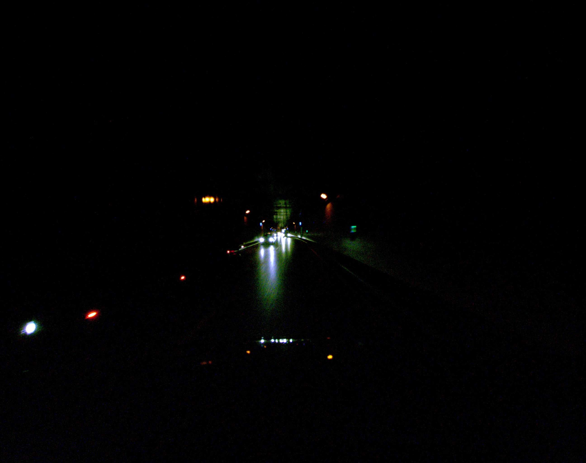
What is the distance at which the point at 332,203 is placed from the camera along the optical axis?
48.1ft

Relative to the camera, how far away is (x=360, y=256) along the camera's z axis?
28.4ft

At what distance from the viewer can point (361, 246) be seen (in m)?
8.47

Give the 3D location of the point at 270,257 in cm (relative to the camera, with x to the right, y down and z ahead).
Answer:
(-155, 157, 1362)

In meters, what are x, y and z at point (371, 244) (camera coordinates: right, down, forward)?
(2.76, 0.37, 7.30)

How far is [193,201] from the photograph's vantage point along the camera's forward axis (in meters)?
4.48

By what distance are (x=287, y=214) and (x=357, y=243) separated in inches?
1067

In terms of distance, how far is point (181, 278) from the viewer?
13.2 feet

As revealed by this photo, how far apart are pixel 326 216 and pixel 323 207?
5.39 feet

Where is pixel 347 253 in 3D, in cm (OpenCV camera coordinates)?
(278, 105, 1072)

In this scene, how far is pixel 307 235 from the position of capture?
116 ft

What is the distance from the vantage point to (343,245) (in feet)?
38.0

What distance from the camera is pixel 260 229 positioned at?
42771 millimetres

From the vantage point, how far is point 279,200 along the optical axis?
19.2 meters
